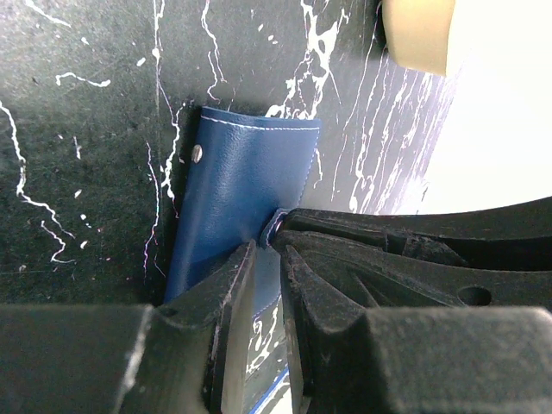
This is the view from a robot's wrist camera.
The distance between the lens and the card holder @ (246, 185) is 129 millimetres.
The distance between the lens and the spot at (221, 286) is 96 millimetres.
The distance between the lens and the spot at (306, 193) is 217 millimetres.
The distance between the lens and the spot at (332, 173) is 242 millimetres.
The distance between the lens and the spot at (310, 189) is 220 millimetres.
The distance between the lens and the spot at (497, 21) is 527 millimetres.
